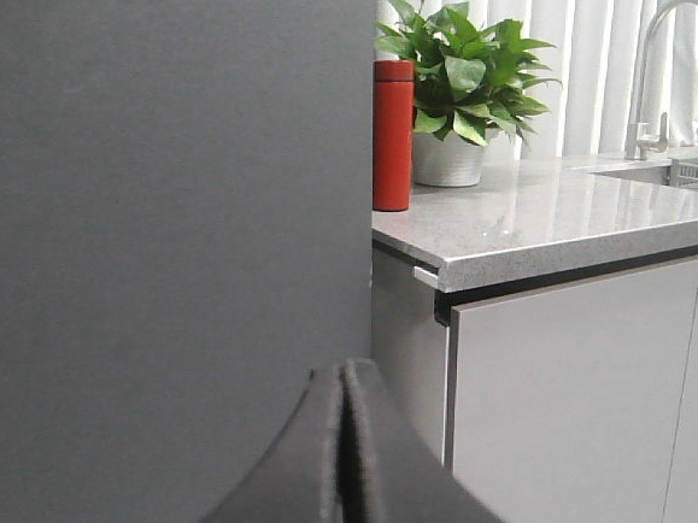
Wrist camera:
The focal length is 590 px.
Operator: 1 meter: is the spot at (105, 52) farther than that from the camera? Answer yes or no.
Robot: No.
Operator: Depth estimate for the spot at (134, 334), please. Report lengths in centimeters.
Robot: Roughly 52.0 centimeters.
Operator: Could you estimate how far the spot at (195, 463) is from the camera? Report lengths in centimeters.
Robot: Roughly 58.4 centimeters.
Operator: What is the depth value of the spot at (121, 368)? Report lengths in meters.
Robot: Roughly 0.522 meters.
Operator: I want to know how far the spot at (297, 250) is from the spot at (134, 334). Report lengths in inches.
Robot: Roughly 6.6 inches.
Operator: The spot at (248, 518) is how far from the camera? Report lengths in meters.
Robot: Roughly 0.068 meters.
